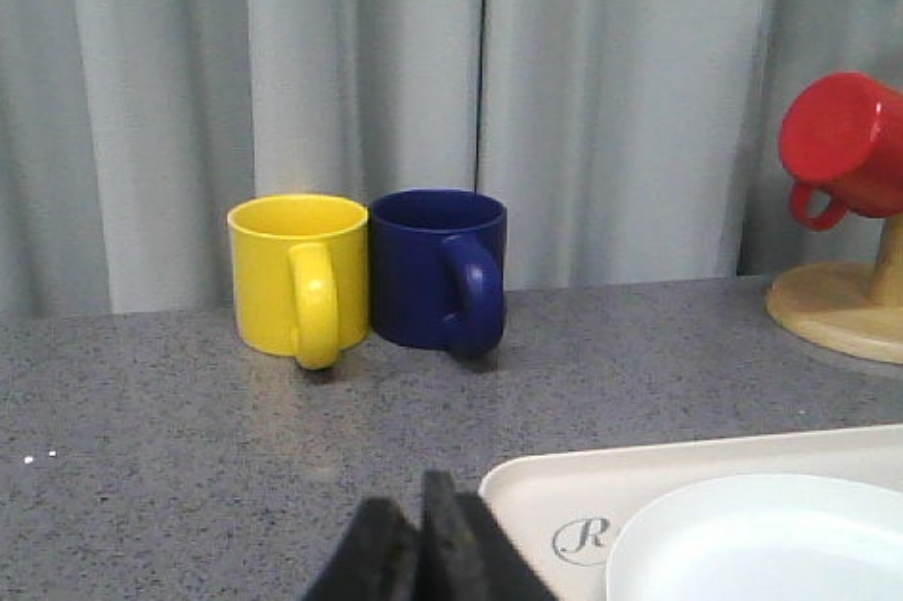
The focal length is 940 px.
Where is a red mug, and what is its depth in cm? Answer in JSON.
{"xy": [863, 142], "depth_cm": 51.6}
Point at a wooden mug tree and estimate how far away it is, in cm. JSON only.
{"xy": [884, 311], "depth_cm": 62.4}
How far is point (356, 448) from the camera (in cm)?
49.2
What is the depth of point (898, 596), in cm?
38.6
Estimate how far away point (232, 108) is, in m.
0.634
